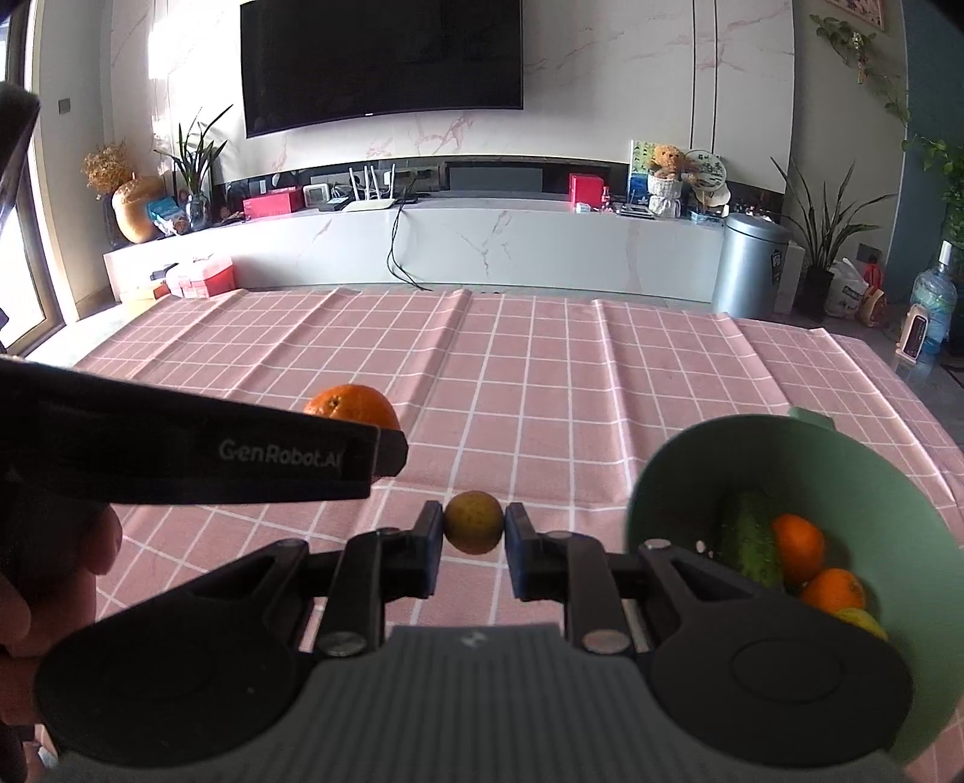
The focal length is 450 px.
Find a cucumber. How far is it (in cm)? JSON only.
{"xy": [744, 533], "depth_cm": 18.6}
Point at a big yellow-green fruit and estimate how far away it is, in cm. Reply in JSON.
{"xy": [473, 515], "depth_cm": 13.8}
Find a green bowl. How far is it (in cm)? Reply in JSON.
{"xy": [670, 490], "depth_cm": 20.2}
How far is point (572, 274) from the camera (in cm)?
164.4
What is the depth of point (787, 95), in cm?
123.1
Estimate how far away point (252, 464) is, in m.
0.075
